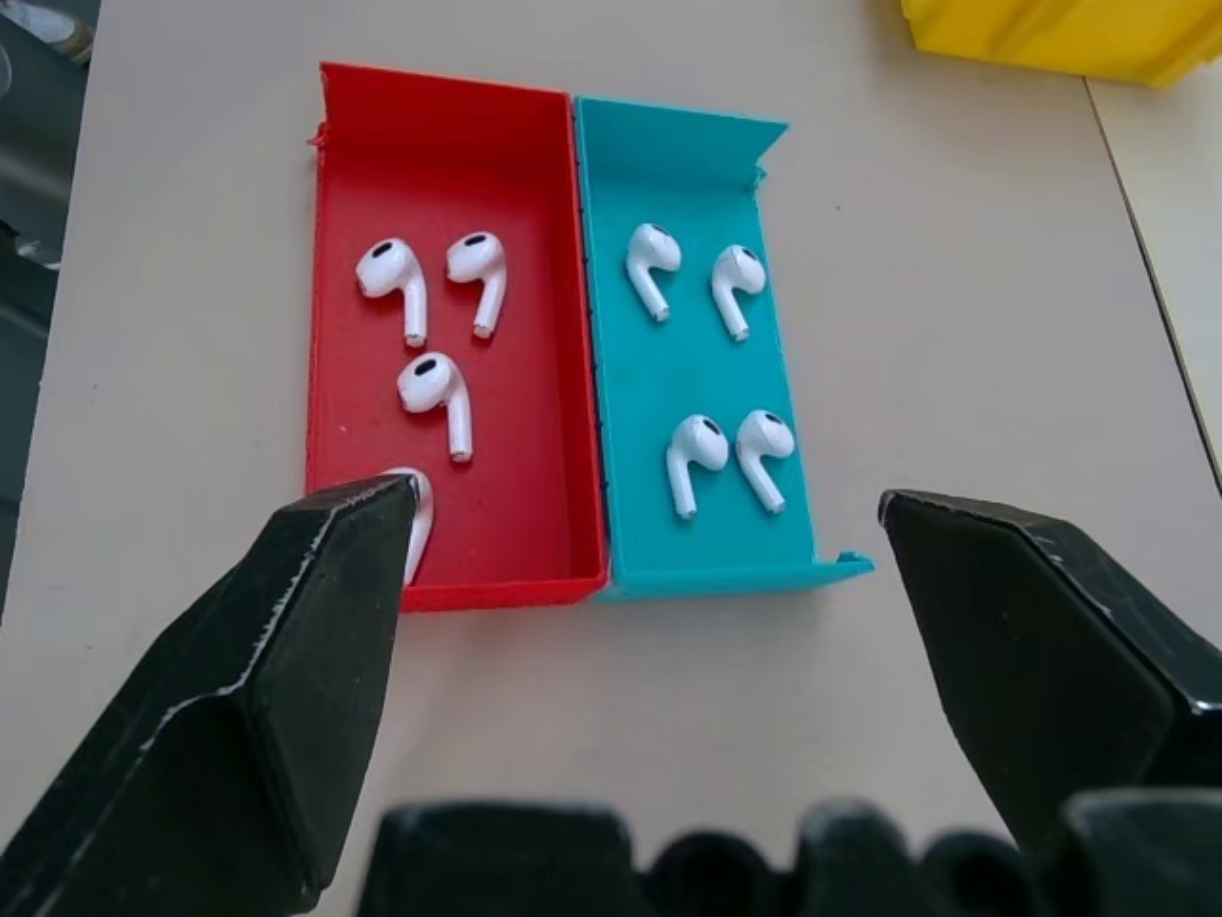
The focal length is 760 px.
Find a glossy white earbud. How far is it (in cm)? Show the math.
Position in the image: (430, 383)
Edges: (408, 364), (471, 429)
Size in the image = √((471 - 408)² + (429 - 364)²) = 91 px
True size ≈ 2.4 cm
Depth = focal length × true size / size in the image = 760 × 2.4 / 91 = 20.0 cm
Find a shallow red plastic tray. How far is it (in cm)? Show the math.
Position in the image: (430, 161)
Edges: (313, 340), (587, 325)
Size in the image = √((587 - 313)² + (340 - 325)²) = 274 px
True size ≈ 7.8 cm
Depth = focal length × true size / size in the image = 760 × 7.8 / 274 = 21.6 cm
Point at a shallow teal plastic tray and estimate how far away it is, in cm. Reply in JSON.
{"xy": [669, 167], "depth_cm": 25.6}
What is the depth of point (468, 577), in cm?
20.1
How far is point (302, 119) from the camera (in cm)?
23.7
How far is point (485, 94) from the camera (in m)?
0.219
